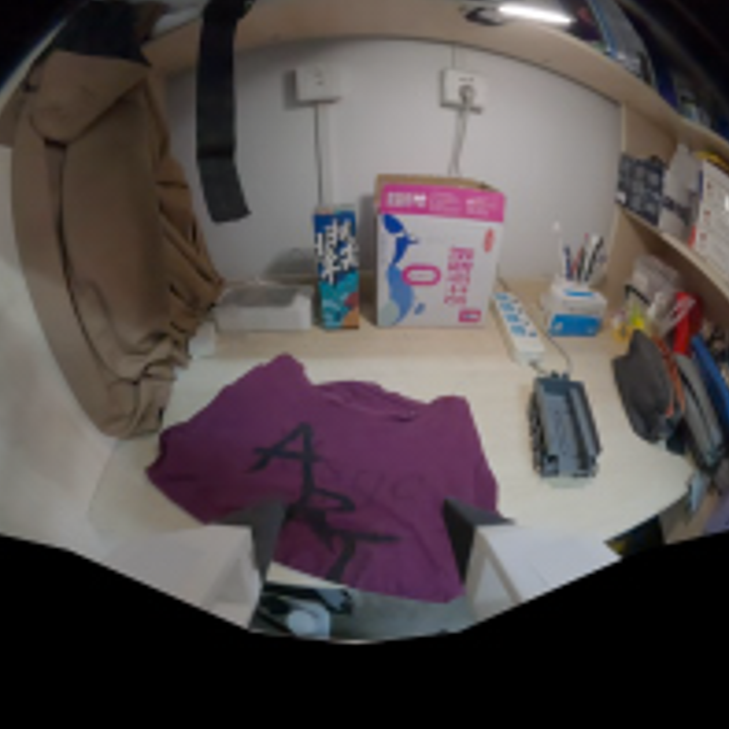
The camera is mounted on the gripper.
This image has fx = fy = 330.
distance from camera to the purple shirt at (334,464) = 0.396 m
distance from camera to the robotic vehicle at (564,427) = 0.419 m
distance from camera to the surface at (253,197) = 0.617 m
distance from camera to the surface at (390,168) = 0.581 m
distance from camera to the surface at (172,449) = 0.373 m
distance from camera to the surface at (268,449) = 0.407 m
